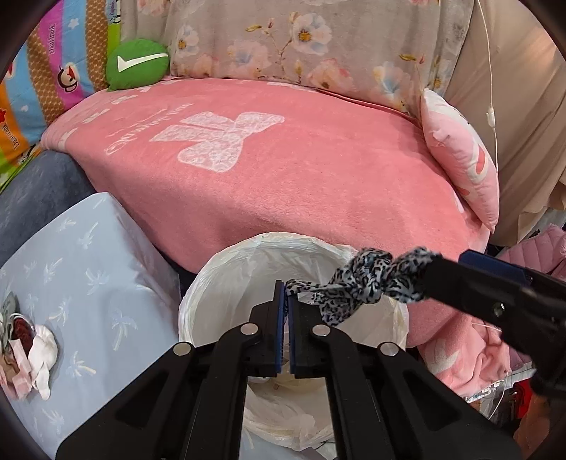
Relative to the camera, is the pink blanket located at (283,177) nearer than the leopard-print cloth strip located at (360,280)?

no

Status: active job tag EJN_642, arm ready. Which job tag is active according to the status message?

EJN_642

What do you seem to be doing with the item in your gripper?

Putting cloth into a bag-lined bin

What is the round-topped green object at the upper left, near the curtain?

A green cushion or pillow

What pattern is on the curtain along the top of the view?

Flowers

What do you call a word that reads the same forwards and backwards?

A palindrome

